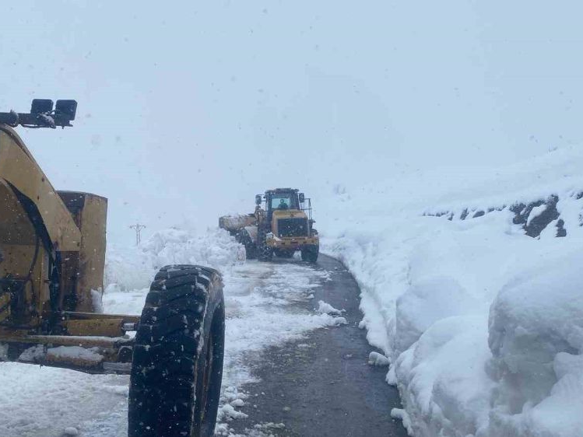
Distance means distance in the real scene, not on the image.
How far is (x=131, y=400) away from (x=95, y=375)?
2569mm

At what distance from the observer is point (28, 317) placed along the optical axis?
11.5 ft

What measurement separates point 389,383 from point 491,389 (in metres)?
2.21

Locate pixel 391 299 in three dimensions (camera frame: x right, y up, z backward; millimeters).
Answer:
(1476, -1209, -8285)

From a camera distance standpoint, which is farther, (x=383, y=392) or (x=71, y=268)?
(x=383, y=392)

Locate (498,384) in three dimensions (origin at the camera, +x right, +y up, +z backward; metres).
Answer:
(1.14, -0.92, -3.11)

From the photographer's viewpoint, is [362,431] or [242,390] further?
[242,390]

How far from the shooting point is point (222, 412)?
14.7ft

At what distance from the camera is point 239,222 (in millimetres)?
22245

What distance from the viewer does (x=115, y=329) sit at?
367cm

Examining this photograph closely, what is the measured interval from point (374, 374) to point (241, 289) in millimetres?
5596

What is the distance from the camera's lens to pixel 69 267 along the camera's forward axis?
3.86m

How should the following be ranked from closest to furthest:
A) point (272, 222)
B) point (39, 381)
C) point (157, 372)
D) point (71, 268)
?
point (157, 372), point (71, 268), point (39, 381), point (272, 222)

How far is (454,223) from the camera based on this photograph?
1478 centimetres

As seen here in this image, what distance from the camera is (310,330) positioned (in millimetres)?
7536

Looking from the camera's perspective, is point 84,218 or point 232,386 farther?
point 232,386

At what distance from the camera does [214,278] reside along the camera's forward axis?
356 centimetres

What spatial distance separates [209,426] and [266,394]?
1.23 meters

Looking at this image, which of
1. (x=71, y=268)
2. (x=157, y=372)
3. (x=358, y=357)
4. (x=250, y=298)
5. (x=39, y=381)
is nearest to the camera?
(x=157, y=372)

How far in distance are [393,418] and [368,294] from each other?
19.5 feet

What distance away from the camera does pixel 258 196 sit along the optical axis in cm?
2129

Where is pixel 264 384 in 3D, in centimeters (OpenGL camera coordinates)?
(-26, -158, -525)

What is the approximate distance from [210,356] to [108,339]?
0.70 m
